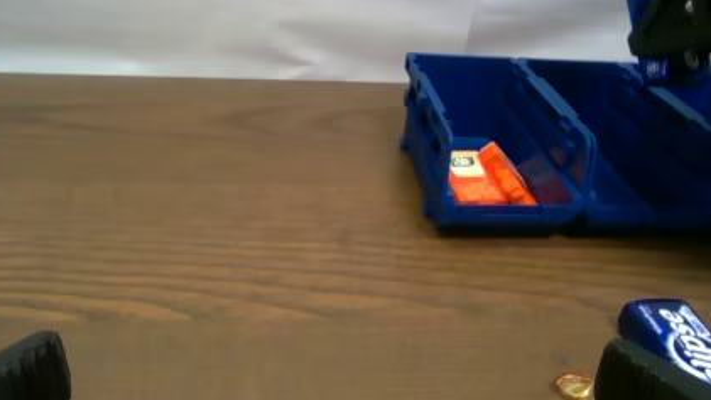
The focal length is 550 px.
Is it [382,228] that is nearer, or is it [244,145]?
[382,228]

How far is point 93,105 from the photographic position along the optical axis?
0.529 metres

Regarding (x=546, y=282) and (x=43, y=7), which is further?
(x=43, y=7)

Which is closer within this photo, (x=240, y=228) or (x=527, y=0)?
(x=240, y=228)

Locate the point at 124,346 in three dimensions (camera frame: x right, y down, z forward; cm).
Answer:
(-12.9, 8.2, 30.1)

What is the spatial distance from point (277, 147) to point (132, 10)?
0.769 feet

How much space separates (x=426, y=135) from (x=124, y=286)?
24.0 centimetres

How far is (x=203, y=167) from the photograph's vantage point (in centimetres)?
45.6

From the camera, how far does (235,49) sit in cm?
59.4

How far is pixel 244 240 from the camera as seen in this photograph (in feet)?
1.260

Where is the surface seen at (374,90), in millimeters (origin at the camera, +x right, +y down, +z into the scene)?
(20, -124, 615)

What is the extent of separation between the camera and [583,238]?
0.419 metres

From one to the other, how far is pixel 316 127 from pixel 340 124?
0.084 feet

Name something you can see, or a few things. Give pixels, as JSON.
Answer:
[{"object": "tray", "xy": [603, 152]}]

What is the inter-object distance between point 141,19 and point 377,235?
1.197 feet

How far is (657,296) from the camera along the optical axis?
1.229 feet

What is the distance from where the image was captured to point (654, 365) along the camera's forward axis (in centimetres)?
8.6

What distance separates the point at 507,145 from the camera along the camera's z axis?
48.4cm
